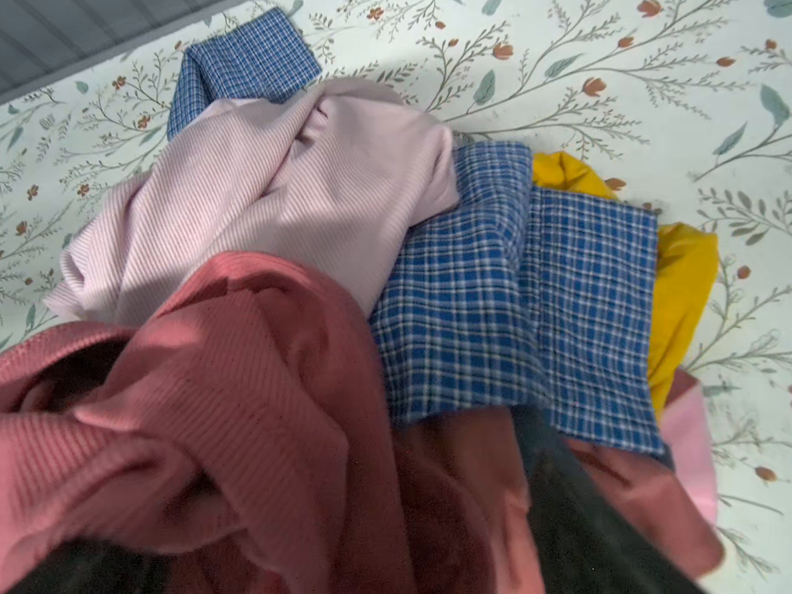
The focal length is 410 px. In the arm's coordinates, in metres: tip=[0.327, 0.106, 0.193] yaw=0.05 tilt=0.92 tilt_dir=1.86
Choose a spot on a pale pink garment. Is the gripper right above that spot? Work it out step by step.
Pale pink garment: at (685, 413)
Spot straight below the gripper: (380, 464)
Error right in the picture ≈ 0.125 m
Error up in the picture ≈ 0.015 m
Picture right, in the arm's axes = (cos(yaw), sin(yaw)) = (cos(0.05), sin(0.05)) = (0.999, 0.050)
Picture up, in the arm's axes = (-sin(yaw), cos(yaw)) = (-0.050, 0.999)
Move = error right * picture right + error up * picture up = 0.125 * (0.999, 0.050) + 0.015 * (-0.050, 0.999) = (0.124, 0.021) m
Goal = tip + move = (0.327, 0.106) + (0.124, 0.021) = (0.451, 0.127) m
Distance to move = sqrt(0.124^2 + 0.021^2) = 0.126 m
Lined up (within 0.02 m)? 0.126 >= 0.02, so no
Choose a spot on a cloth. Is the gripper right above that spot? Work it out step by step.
Cloth: at (306, 181)
Spot straight below the gripper: (380, 464)
Error right in the picture ≈ -0.028 m
Error up in the picture ≈ 0.094 m
Picture right, in the arm's axes = (cos(yaw), sin(yaw)) = (cos(0.05), sin(0.05)) = (0.999, 0.050)
Picture up, in the arm's axes = (-sin(yaw), cos(yaw)) = (-0.050, 0.999)
Move = error right * picture right + error up * picture up = -0.028 * (0.999, 0.050) + 0.094 * (-0.050, 0.999) = (-0.033, 0.093) m
Goal = tip + move = (0.327, 0.106) + (-0.033, 0.093) = (0.294, 0.199) m
Distance to move = sqrt((-0.033)^2 + 0.093^2) = 0.099 m
Lined up (within 0.02 m)? 0.099 >= 0.02, so no
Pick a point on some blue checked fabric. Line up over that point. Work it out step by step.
Blue checked fabric: at (257, 62)
Spot straight below the gripper: (380, 464)
Error right in the picture ≈ -0.145 m
Error up in the picture ≈ 0.316 m
Picture right, in the arm's axes = (cos(yaw), sin(yaw)) = (cos(0.05), sin(0.05)) = (0.999, 0.050)
Picture up, in the arm's axes = (-sin(yaw), cos(yaw)) = (-0.050, 0.999)
Move = error right * picture right + error up * picture up = -0.145 * (0.999, 0.050) + 0.316 * (-0.050, 0.999) = (-0.161, 0.308) m
Goal = tip + move = (0.327, 0.106) + (-0.161, 0.308) = (0.166, 0.414) m
Distance to move = sqrt((-0.161)^2 + 0.308^2) = 0.348 m
Lined up before the move (within 0.02 m)? 0.348 >= 0.02, so no
